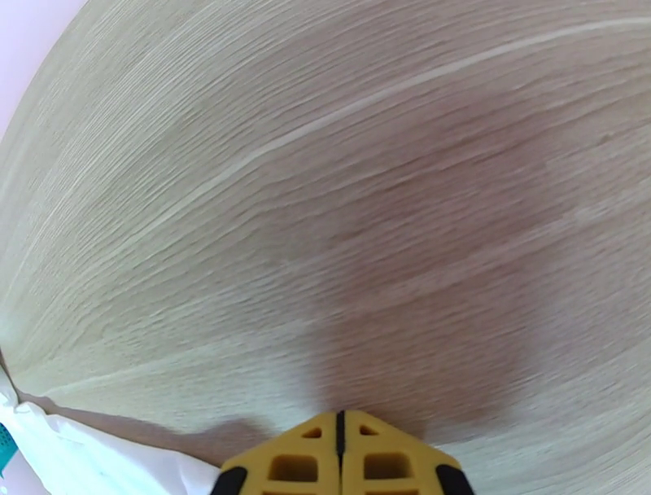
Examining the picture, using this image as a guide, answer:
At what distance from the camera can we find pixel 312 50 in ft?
0.255

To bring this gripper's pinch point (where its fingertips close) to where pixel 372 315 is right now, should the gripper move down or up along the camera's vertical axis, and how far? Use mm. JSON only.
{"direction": "up", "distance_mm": 34}

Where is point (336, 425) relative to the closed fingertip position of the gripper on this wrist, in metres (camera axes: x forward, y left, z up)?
(-0.010, 0.003, 0.006)

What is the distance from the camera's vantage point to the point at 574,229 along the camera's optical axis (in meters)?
0.068

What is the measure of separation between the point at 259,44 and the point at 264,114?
0.023 m

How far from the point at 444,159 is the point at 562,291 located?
44 millimetres

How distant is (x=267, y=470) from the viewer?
60 millimetres

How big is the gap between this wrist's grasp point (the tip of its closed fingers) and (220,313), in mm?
50

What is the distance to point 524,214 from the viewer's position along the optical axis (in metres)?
0.071

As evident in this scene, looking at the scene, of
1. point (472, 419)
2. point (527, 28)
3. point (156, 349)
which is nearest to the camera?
point (527, 28)

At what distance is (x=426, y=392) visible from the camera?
3.35 inches

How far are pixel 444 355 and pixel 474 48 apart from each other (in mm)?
78

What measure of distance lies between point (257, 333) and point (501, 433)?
79 millimetres

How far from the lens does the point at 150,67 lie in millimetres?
92

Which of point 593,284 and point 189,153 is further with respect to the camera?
point 189,153

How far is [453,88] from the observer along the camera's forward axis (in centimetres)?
7.1

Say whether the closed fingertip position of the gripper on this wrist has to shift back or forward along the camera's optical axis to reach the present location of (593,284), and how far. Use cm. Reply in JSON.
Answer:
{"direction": "back", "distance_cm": 2.2}

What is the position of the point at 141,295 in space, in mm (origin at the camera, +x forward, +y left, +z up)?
(108, 72, -14)

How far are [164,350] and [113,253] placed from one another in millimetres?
42

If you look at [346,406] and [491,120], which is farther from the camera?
[346,406]

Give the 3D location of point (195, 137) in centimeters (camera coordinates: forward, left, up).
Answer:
(9.1, 4.3, 3.5)

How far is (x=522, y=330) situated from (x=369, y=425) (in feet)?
0.150

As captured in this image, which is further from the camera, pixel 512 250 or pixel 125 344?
pixel 125 344

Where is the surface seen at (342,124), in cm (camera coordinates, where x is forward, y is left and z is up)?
(7.9, -0.1, 3.2)

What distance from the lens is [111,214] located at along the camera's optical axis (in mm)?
107

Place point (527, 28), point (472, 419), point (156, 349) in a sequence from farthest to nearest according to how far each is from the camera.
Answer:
point (156, 349) → point (472, 419) → point (527, 28)

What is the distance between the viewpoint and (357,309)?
86 mm
